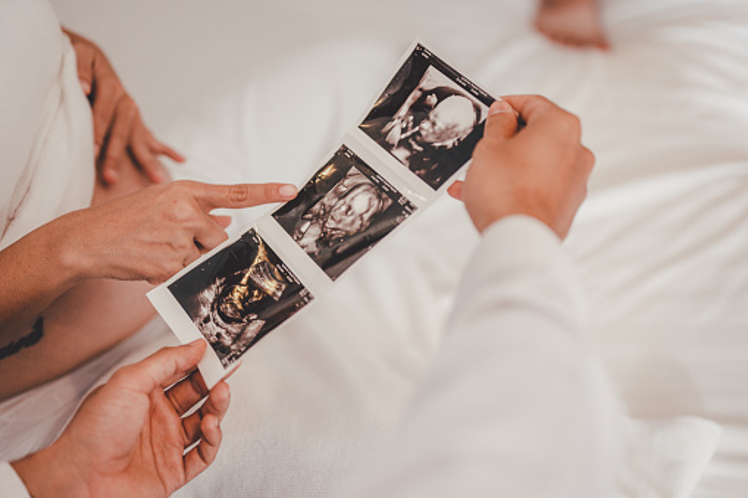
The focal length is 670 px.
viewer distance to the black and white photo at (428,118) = 0.492 metres.
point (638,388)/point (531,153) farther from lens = Point (638,388).
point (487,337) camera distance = 0.301 metres.
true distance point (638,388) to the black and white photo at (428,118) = 0.253 metres.
